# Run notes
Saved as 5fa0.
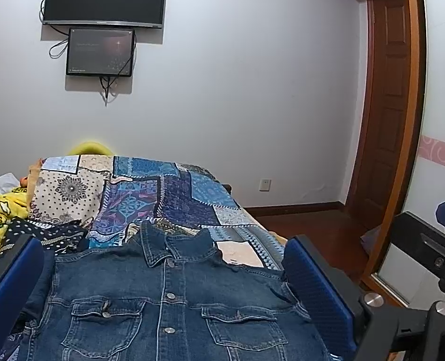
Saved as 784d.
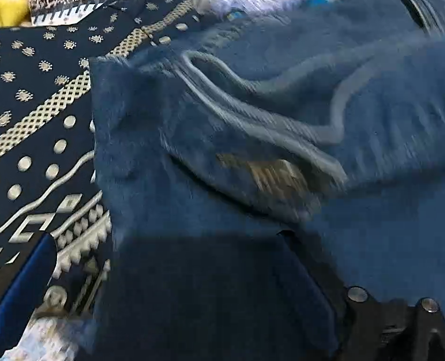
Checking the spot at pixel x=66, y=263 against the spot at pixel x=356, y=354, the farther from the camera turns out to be the spot at pixel x=66, y=263.
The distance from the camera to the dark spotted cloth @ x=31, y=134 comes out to 0.150 m.
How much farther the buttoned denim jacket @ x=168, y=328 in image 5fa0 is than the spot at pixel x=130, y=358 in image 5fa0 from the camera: 0.082 m.
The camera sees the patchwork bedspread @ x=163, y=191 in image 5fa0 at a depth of 0.923 m.
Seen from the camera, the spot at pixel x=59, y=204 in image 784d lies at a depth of 0.144 m.
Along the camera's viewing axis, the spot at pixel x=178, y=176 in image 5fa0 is 1.060 m out.
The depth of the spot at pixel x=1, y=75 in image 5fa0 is 1.296 m.
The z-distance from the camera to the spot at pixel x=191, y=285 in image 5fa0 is 0.548 m.
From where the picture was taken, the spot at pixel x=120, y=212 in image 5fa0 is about 0.832 m away.
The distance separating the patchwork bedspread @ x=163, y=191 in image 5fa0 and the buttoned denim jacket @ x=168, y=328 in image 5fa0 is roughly 0.567 m.
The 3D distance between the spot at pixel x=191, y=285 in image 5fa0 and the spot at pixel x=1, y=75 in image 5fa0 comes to 1.699 m.
